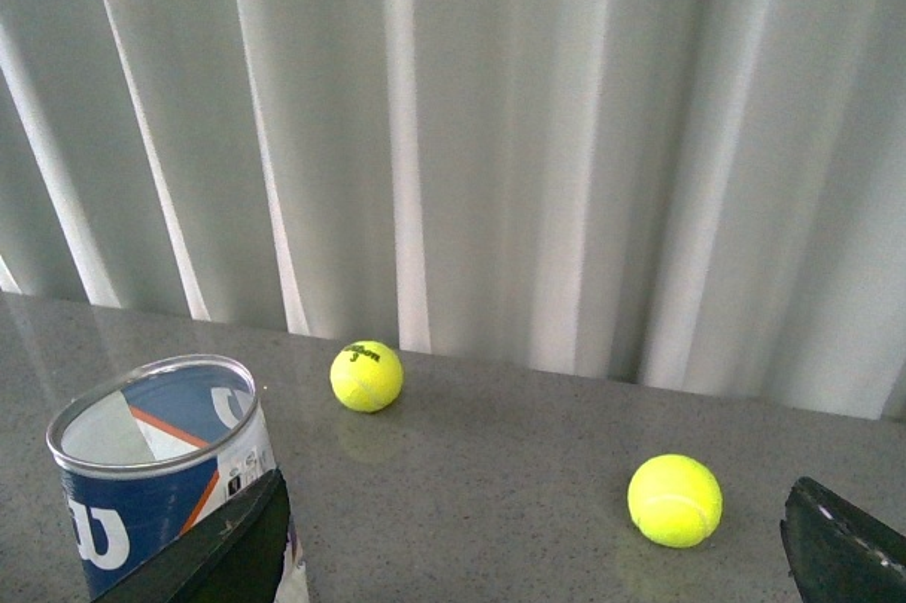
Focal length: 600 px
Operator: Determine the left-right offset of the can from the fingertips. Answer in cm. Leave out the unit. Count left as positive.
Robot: +14.3
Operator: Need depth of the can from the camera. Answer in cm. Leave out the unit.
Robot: 25.1
